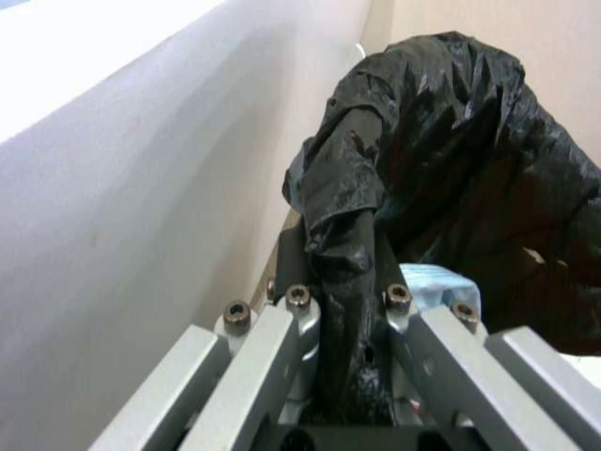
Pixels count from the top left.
Input: Camera-to-black bag at [463, 156] range?
Output: 6.8 inches
Input: distance camera the spot at [437, 223]
Output: 7.9 inches
Input: camera distance: the spot at [393, 178] less than the spot at [158, 398]? (yes/no)
Output: no
Input: distance camera the spot at [335, 360]
Output: 3.7 inches
